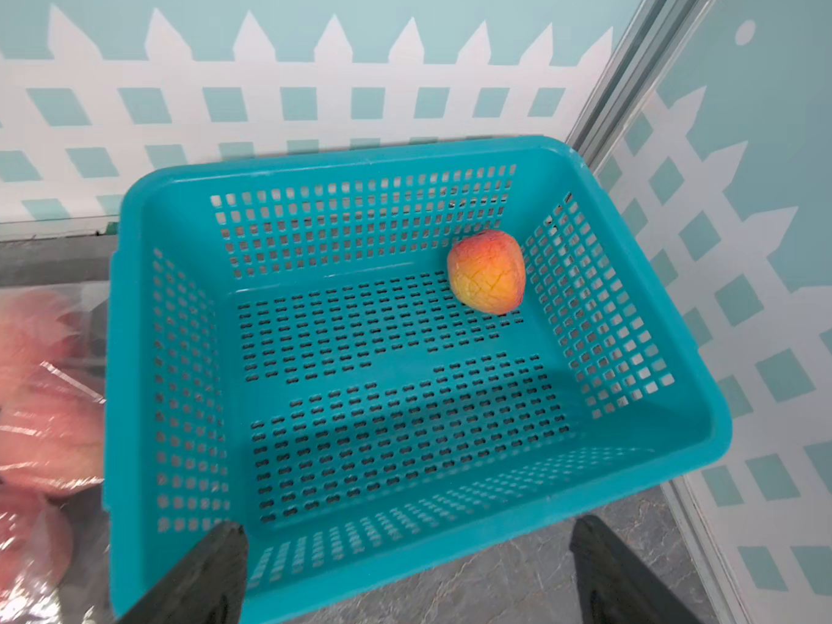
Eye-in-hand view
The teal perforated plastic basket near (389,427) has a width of three hundred sixty-three millimetres.
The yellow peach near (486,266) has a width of sixty-five millimetres.
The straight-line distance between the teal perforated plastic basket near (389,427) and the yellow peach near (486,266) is one hundred forty-seven millimetres.
